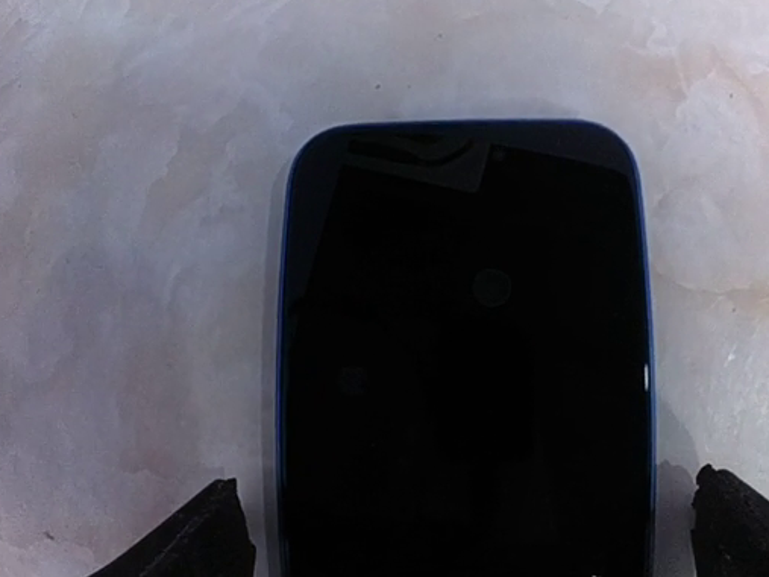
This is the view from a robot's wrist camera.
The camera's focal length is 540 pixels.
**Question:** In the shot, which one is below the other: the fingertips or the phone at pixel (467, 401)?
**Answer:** The fingertips

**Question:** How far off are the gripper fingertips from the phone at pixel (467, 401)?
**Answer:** Roughly 0.023 meters

